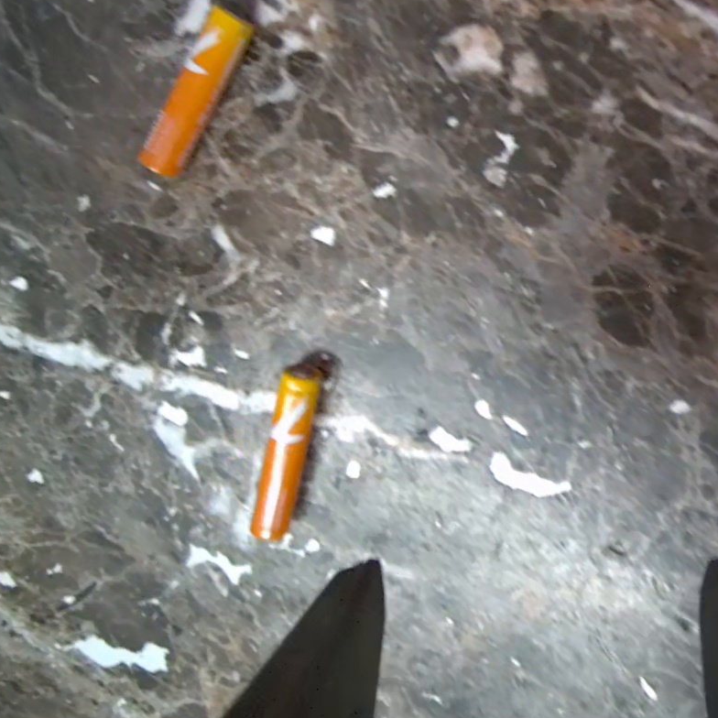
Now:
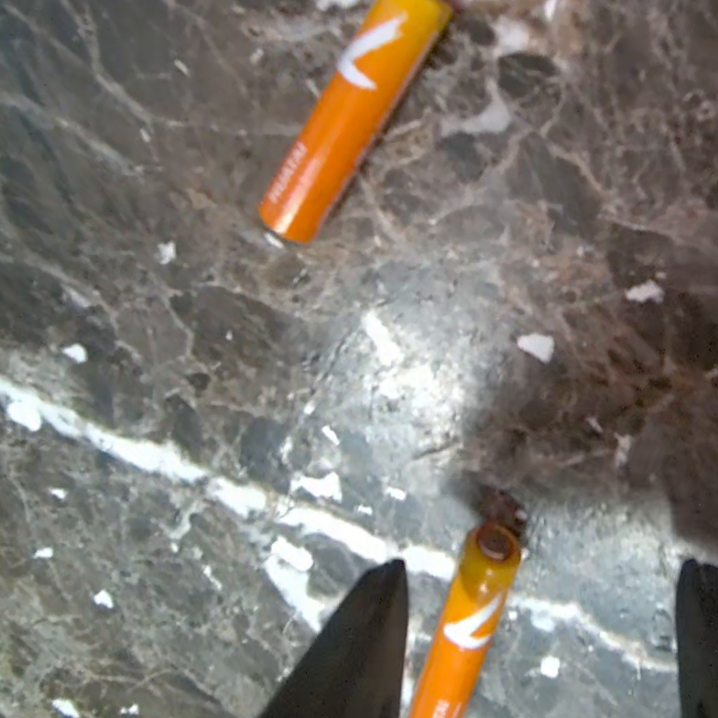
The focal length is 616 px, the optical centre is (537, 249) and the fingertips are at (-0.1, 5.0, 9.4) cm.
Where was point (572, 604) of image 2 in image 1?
[362, 417]
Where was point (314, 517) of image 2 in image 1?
[187, 382]
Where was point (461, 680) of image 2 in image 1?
[286, 469]
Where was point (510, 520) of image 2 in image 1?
[317, 361]
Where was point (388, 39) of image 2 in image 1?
[212, 44]
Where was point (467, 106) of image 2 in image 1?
[270, 86]
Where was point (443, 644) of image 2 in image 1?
[271, 444]
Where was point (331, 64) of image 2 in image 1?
[182, 64]
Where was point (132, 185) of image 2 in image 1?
[60, 159]
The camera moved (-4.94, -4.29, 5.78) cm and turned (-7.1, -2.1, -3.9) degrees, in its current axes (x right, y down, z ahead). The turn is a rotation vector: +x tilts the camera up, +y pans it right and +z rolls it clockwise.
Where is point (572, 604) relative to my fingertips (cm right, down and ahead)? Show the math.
Match in image 1: (362, 417)
Lens distortion: small
Corrected for the turn = (362, 417) rotated by (7.1, 2.1, 3.9) degrees = (382, 325)
Disparity in y = 325 − 604 = -279 px
Pixels from centre = 325 − 249 = 76 px
Depth = (focal length × move down − pixels from centre × move ahead) ÷ disparity = (616 × (-4.29) − 76 × 5.78) ÷ (-279) = (-2642.64 − 439.28) ÷ (-279) = -3081.92 ÷ (-279) = 11.0 cm
Right of the camera ≈ 0.6 cm
Down from the camera ≈ 5.9 cm
From the fingertips = (right, down, depth) − fingertips = (0.6, 5.9, 11.0) − (-0.1, 5.0, 9.4) = (0.7, 0.9, 1.6) cm
Is that point where the fingertips would close? maybe
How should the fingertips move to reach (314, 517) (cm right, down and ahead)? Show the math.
Match in image 1: (187, 382)
Lens distortion: small
Corrected for the turn = (187, 382) rotated by (7.1, 2.1, 3.9) degrees = (216, 280)
Disparity in y = 280 − 517 = -237 px
Pixels from centre = 280 − 249 = 31 px
Depth = (focal length × move down − pixels from centre × move ahead) ÷ disparity = (616 × (-4.29) − 31 × 5.78) ÷ (-237) = (-2642.64 − 179.18) ÷ (-237) = -2821.82 ÷ (-237) = 11.9 cm
Right of the camera ≈ -4.3 cm
Down from the camera ≈ 4.8 cm
From the fingertips = (right, down, depth) − fingertips = (-4.3, 4.8, 11.9) − (-0.1, 5.0, 9.4) = (-4.2, -0.2, 2.5) cm
Is that point where the fingertips would close? no
